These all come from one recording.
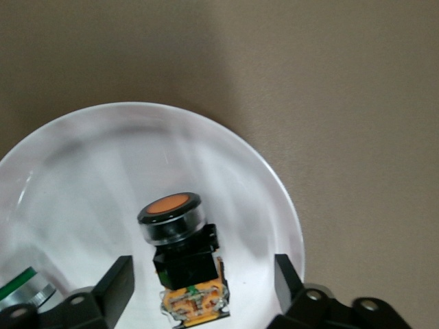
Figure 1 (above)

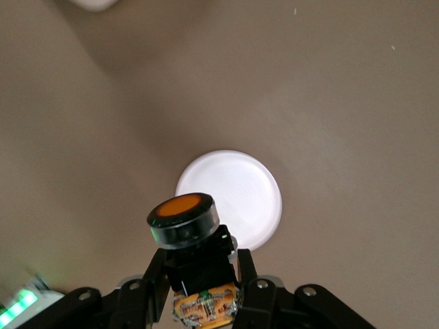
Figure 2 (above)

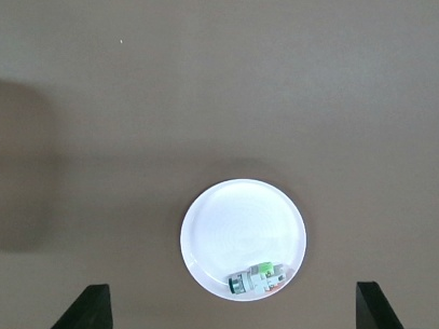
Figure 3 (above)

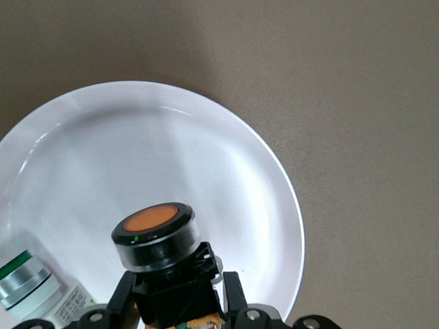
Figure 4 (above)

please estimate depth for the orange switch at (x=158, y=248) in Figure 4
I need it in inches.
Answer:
roughly 4.8 inches
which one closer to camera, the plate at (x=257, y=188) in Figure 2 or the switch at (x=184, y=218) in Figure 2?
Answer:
the switch
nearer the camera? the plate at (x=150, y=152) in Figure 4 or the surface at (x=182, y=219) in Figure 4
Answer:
the surface at (x=182, y=219) in Figure 4
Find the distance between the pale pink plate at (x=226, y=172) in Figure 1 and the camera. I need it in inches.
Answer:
roughly 6.1 inches
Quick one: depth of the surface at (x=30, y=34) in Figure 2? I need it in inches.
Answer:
roughly 19.0 inches
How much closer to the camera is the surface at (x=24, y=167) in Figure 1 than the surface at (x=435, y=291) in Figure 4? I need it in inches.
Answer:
2.6 inches
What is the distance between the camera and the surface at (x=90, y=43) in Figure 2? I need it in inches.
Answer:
roughly 18.6 inches
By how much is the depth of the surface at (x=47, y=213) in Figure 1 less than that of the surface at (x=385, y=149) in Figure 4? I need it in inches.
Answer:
1.6 inches
